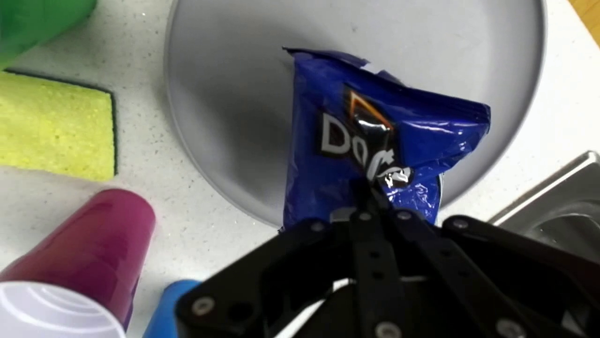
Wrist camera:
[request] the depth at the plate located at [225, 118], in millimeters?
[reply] ~258mm
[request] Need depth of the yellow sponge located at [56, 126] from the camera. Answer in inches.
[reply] ~9.4in
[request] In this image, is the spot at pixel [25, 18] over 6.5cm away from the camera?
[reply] yes
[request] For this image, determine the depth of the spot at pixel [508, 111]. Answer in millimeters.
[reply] ~263mm
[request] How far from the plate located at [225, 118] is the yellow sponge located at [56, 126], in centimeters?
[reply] ~11.5cm
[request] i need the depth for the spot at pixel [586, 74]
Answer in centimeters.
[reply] ~26.4cm
